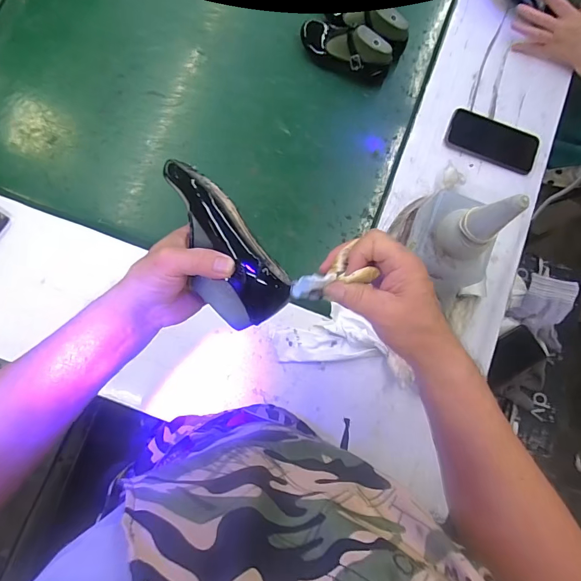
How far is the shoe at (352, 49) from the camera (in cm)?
72.7
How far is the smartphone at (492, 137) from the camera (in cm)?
69.7
